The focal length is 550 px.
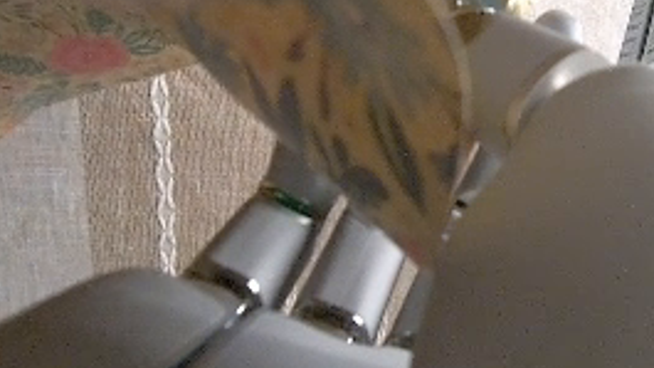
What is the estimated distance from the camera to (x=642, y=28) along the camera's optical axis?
4.310ft

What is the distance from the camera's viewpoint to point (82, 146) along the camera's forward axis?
0.507m

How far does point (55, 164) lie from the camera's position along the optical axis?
506mm

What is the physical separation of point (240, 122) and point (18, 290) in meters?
0.206

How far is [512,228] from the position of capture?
59 millimetres

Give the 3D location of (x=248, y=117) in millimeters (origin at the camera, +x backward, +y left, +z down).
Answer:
(-539, 63, -54)

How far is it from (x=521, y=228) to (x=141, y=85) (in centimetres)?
48.1

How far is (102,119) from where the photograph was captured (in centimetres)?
50.5

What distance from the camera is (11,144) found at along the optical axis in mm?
493

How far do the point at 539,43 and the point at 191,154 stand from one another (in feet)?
1.547

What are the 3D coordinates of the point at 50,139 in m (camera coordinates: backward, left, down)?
(-0.500, 0.195, -0.029)

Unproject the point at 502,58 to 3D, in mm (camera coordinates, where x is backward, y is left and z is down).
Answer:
(-87, -28, -19)

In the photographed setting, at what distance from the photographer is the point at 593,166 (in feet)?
0.187

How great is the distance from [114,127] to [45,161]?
51mm

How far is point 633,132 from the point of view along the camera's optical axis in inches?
2.24

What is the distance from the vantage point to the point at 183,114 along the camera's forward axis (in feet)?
1.714
